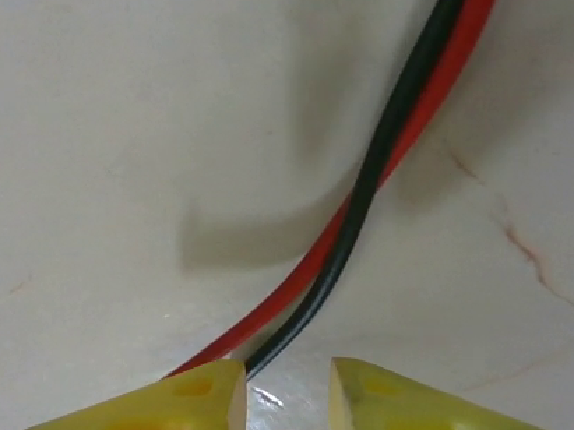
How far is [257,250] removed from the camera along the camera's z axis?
92 mm

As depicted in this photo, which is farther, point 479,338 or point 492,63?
point 479,338

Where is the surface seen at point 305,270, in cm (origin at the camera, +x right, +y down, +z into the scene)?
(0.3, 0.9, 9.2)

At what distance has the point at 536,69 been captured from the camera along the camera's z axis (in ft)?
0.23

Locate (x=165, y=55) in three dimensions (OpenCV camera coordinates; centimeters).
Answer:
(-1.7, -2.2, 7.4)

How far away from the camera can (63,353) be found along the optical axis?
0.11 m

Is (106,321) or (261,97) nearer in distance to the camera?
(261,97)

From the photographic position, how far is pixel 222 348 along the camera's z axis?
0.11 metres

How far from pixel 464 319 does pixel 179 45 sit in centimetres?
6.4

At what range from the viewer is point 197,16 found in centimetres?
7.1

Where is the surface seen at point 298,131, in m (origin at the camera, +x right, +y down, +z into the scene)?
(0.002, -0.012, 0.078)

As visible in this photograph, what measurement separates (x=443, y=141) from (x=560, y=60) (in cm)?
1.8

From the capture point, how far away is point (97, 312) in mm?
105

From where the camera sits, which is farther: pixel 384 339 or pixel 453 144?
pixel 384 339

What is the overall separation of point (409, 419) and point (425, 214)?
2.9 cm

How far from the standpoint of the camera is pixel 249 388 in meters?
0.11

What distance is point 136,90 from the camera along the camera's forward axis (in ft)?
0.26

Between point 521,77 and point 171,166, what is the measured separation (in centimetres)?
5.1

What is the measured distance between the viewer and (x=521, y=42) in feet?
0.22

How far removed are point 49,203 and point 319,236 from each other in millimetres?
45

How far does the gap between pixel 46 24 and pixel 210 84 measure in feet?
0.08

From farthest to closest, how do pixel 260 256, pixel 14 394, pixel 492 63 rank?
pixel 14 394 → pixel 260 256 → pixel 492 63

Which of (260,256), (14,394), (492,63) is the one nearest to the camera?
(492,63)
